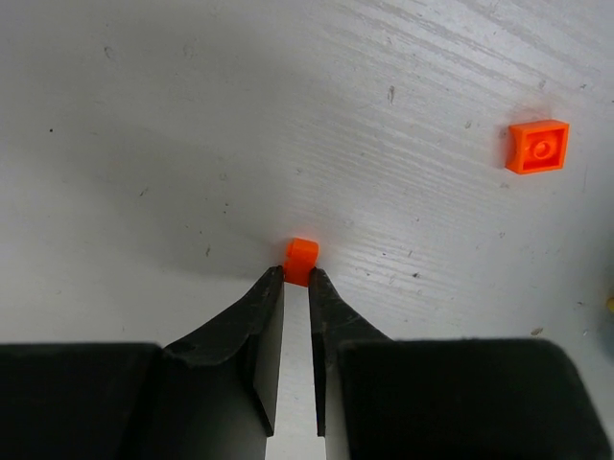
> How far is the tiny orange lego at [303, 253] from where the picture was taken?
About 144mm from the camera.
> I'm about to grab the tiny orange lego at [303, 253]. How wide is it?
12mm wide.
